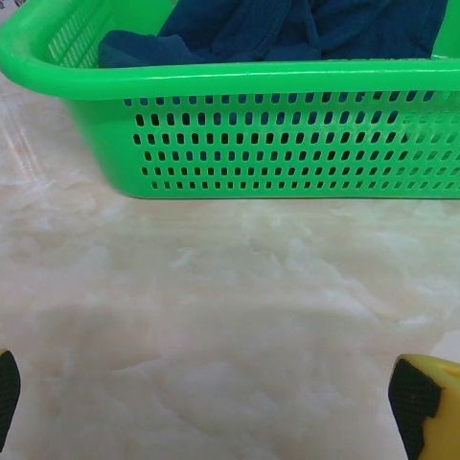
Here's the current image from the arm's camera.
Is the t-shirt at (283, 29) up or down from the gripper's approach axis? up
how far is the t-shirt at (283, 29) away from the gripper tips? 11.6 inches
